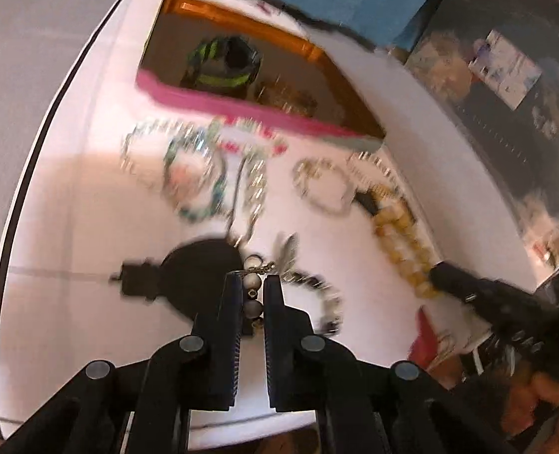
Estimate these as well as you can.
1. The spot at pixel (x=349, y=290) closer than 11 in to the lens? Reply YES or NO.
YES
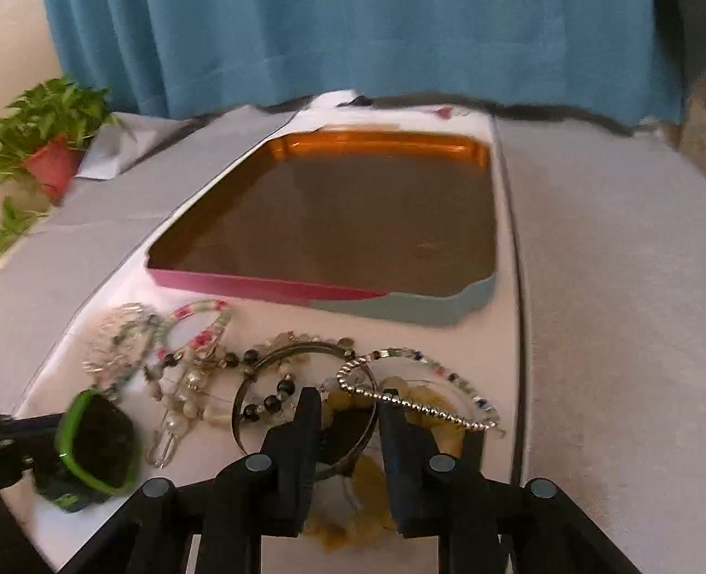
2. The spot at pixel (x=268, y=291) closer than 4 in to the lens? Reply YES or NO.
NO
